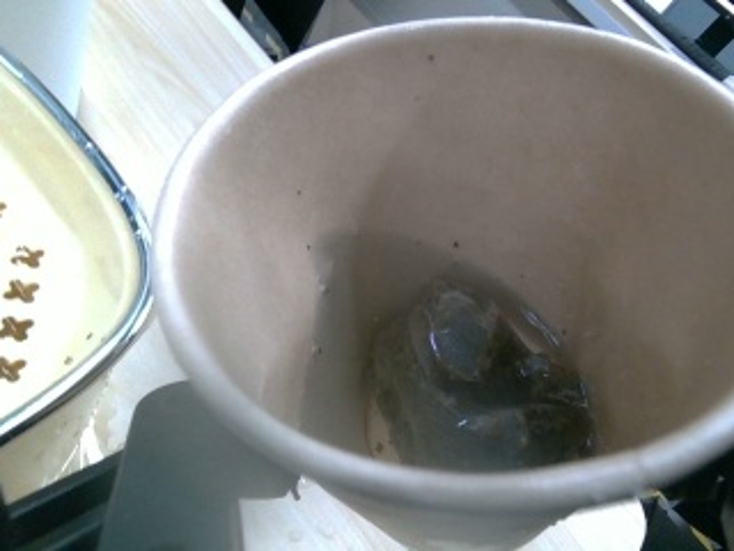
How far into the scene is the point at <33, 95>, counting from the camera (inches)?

approximately 5.7 inches

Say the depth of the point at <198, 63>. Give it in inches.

approximately 15.8 inches

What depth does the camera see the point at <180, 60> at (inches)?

approximately 15.6 inches

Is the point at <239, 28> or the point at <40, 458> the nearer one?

the point at <40, 458>

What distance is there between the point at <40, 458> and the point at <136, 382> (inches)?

approximately 5.2 inches

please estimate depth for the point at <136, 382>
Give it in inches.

approximately 9.3 inches

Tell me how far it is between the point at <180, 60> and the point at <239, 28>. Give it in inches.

approximately 3.6 inches

